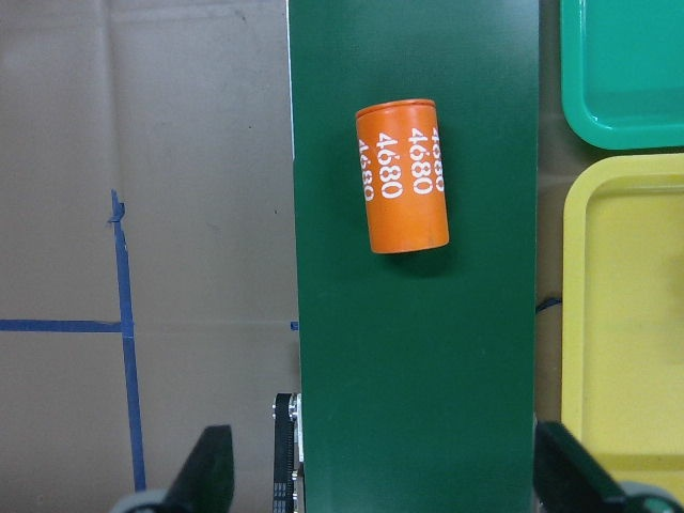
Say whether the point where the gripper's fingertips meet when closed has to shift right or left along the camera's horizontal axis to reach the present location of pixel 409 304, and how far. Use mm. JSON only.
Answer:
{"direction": "right", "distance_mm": 28}

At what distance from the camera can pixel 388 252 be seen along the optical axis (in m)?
0.280

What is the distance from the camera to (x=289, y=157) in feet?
1.250

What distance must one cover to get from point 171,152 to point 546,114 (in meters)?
0.286

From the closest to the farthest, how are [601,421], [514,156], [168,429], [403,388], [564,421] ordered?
[514,156], [403,388], [564,421], [601,421], [168,429]

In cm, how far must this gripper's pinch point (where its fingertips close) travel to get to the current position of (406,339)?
15.8

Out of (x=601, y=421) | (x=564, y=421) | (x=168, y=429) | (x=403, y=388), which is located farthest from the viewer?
(x=168, y=429)

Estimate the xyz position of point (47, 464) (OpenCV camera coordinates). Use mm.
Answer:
(-268, 188, 436)

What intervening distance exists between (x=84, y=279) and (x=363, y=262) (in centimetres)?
25.1

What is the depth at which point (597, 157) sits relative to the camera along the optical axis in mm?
358

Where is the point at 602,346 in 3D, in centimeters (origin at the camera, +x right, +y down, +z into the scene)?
(19.2, 7.1, 37.2)

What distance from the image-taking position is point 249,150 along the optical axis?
384 mm

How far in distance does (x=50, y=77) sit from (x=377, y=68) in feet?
0.905

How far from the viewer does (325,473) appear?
1.083ft

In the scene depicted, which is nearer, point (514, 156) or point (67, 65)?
point (514, 156)

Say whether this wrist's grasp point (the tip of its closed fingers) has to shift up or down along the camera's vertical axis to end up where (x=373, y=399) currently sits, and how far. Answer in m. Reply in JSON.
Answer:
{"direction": "down", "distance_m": 0.035}

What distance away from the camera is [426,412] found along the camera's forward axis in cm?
31.9

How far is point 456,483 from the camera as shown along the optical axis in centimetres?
32.2

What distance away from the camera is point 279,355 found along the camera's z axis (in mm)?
401

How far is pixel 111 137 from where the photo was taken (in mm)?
395

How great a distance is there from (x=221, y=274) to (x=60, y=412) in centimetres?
19.5

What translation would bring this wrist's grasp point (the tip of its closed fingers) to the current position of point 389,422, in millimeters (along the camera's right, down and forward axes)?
(16, 51, 163)

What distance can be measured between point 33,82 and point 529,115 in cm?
38.0

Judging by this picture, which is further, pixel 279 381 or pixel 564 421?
pixel 279 381

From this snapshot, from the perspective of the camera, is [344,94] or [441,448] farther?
[441,448]

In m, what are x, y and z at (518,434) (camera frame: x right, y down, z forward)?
(0.109, 0.116, 0.314)

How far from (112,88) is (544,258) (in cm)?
36.0
